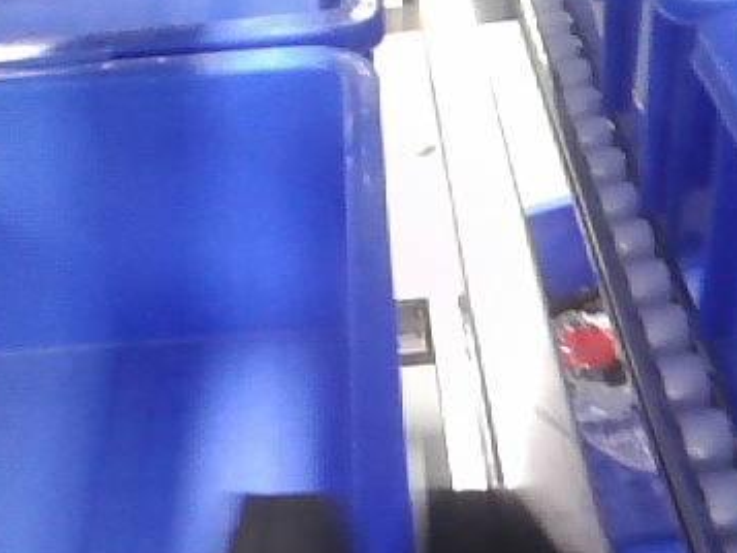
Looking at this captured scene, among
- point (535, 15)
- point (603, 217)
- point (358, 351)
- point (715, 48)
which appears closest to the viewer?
point (358, 351)

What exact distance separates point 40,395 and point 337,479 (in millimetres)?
163

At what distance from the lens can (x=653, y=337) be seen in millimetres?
532

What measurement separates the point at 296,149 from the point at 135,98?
0.239ft

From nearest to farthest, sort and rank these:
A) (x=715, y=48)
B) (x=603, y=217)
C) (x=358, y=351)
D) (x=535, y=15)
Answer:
(x=358, y=351)
(x=715, y=48)
(x=603, y=217)
(x=535, y=15)

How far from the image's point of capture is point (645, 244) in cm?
58.9

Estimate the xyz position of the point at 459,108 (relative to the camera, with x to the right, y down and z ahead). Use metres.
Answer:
(0.065, -0.121, 0.732)

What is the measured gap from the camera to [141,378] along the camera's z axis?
1.680 ft

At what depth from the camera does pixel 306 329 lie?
52.7 cm

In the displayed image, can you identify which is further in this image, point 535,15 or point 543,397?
point 535,15

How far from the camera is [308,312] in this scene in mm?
521

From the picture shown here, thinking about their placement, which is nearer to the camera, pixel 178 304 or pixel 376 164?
pixel 376 164

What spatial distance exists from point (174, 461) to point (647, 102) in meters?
0.31

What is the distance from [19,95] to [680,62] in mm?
308

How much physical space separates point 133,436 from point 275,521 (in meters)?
0.40

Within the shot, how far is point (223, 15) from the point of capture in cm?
78.6

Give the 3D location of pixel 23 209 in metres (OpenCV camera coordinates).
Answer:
(-0.161, -0.031, 0.479)

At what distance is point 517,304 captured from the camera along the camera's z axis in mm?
570

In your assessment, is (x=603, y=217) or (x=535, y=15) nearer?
(x=603, y=217)

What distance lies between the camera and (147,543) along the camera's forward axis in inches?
17.43

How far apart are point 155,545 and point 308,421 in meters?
0.09

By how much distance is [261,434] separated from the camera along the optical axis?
48.2 cm

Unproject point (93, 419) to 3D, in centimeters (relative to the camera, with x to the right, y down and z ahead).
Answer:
(-13.3, 7.0, 49.6)
